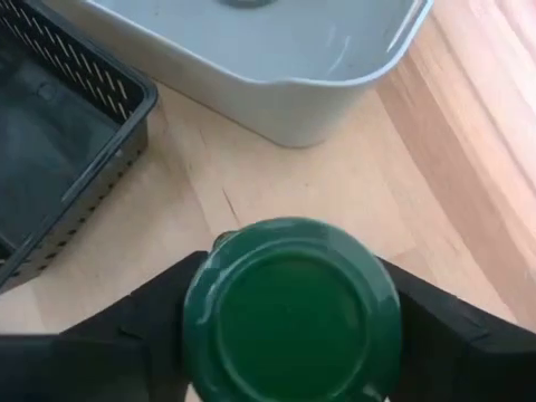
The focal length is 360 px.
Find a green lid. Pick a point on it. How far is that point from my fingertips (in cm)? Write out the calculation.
Where the fingertips would meet: at (288, 265), depth ≈ 10.9 cm
Green lid: at (292, 308), depth ≈ 7.1 cm
Ahead = object depth - fingertip depth = 7.1 - 10.9 = -3.8 cm
Right of the fingertips ≈ -0.3 cm
Down from the fingertips ≈ 0.2 cm
Straight-line distance = sqrt(ahead^2 + right^2 + down^2) = sqrt((-3.8)^2 + (-0.3)^2 + 0.2^2) = 3.8 cm
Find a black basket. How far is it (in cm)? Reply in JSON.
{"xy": [24, 106], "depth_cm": 19.4}
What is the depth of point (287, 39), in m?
0.200
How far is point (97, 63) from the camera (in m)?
0.147
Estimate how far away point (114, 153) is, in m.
0.133
